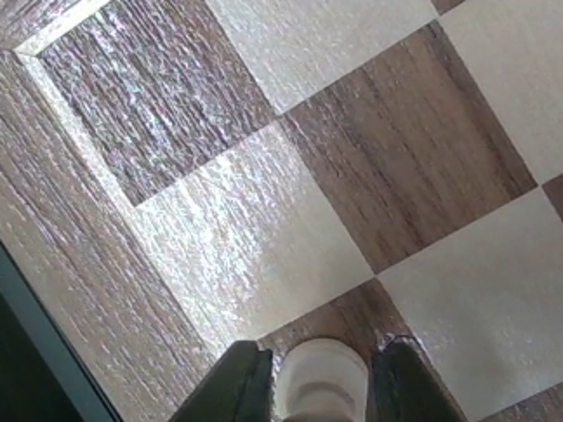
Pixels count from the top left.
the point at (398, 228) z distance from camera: 4.4 inches
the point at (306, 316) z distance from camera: 4.7 inches
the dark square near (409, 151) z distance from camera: 4.2 inches
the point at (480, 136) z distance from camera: 4.1 inches
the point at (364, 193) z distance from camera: 4.3 inches
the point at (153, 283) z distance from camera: 4.8 inches
